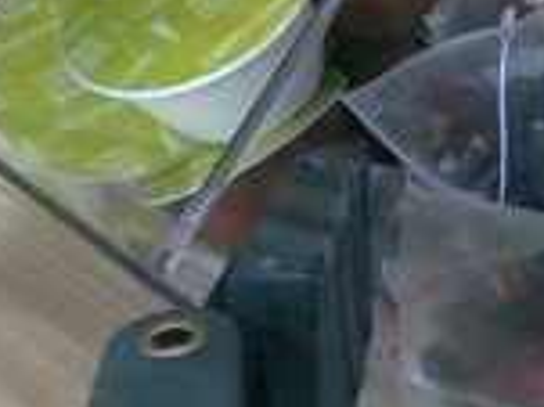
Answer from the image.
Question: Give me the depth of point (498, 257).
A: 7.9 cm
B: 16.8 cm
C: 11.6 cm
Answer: C: 11.6 cm

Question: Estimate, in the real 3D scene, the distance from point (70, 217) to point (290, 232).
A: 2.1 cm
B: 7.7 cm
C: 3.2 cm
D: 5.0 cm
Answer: B: 7.7 cm

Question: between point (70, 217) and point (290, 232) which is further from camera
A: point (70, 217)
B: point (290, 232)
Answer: A: point (70, 217)

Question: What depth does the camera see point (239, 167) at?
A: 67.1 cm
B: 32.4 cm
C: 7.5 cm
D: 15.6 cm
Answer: D: 15.6 cm

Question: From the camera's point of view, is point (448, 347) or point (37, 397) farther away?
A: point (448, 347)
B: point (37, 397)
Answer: B: point (37, 397)

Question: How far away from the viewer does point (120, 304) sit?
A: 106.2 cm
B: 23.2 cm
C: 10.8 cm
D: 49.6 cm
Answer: B: 23.2 cm

